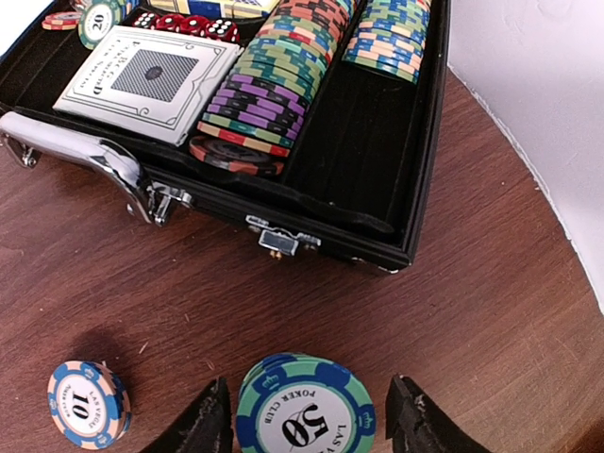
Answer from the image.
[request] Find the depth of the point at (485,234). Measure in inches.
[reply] 6
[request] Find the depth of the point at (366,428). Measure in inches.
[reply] 3
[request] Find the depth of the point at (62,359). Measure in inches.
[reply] 5
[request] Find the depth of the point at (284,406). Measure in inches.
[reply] 3
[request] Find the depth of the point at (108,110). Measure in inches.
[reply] 5
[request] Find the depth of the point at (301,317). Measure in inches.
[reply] 5
